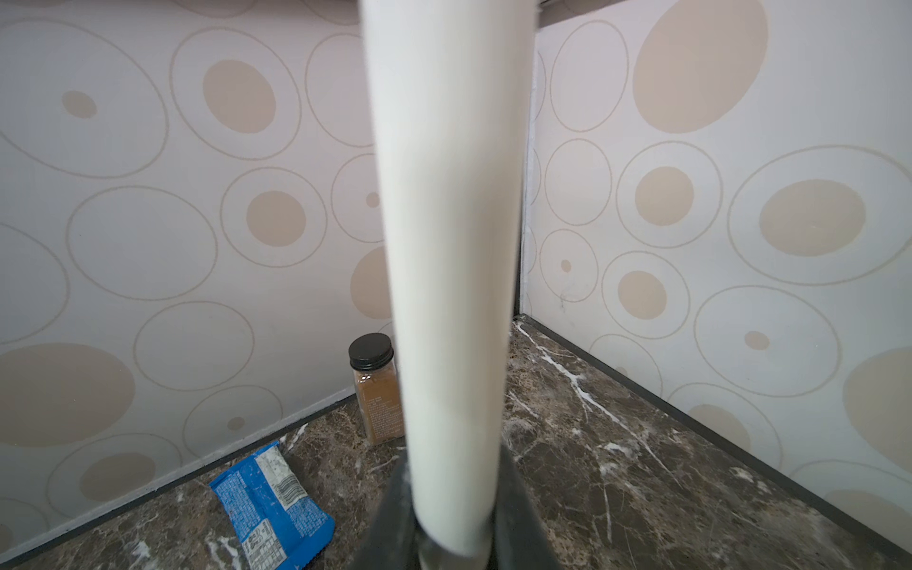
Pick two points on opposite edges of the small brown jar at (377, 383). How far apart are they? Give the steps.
Actual size ≈ 11.0 cm
Endpoints: (367, 334), (389, 439)
Apparent size = √((389 − 367)² + (439 − 334)²) = 107 px
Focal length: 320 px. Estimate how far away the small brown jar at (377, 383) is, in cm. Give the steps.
Depth = focal length × actual size / apparent size = 320 × 11.0 / 107 = 32.9 cm
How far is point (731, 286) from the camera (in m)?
0.312
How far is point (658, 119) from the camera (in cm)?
32.4
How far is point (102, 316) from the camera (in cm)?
30.1
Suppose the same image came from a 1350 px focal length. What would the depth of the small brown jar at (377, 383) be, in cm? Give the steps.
Depth = focal length × actual size / apparent size = 1350 × 11.0 / 107 = 138.8 cm
